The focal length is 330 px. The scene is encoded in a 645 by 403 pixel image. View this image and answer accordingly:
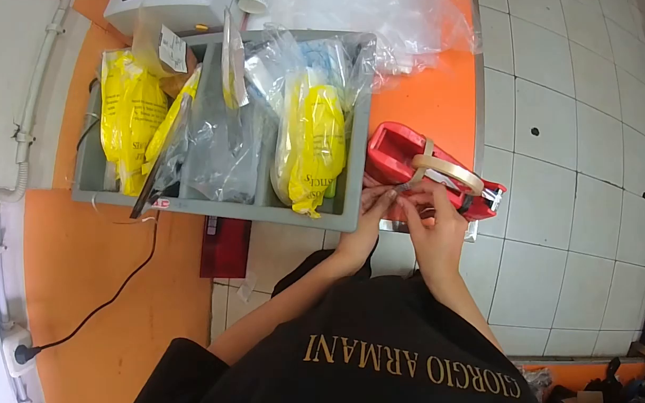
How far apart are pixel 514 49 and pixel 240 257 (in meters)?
1.738

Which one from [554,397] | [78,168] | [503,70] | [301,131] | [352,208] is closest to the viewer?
[301,131]

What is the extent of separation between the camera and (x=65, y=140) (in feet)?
1.440

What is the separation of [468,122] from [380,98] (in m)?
0.152

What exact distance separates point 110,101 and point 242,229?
1.095 m

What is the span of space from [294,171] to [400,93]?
253 millimetres

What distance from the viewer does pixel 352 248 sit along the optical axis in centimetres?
42.4

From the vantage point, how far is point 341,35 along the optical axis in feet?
1.368

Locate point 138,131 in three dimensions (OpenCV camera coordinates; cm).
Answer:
(-24.7, -10.1, 38.2)

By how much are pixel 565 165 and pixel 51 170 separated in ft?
6.371

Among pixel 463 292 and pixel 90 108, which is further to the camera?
pixel 90 108

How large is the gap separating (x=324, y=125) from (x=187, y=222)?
89.6 centimetres

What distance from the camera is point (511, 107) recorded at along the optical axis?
1341 millimetres

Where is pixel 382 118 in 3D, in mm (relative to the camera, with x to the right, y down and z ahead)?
(96, -136, 507)

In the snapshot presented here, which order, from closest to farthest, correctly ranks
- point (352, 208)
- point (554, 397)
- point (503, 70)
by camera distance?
point (352, 208), point (554, 397), point (503, 70)

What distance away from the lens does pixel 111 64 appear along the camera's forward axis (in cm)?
36.1

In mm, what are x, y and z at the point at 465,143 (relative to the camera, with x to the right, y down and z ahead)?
(231, -100, 489)

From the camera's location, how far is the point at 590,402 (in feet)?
2.870

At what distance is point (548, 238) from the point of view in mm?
1316

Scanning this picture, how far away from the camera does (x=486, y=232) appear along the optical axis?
1.339 m

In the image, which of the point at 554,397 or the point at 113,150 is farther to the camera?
the point at 554,397

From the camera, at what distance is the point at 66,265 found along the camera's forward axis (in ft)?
1.744

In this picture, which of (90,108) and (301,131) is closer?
(301,131)
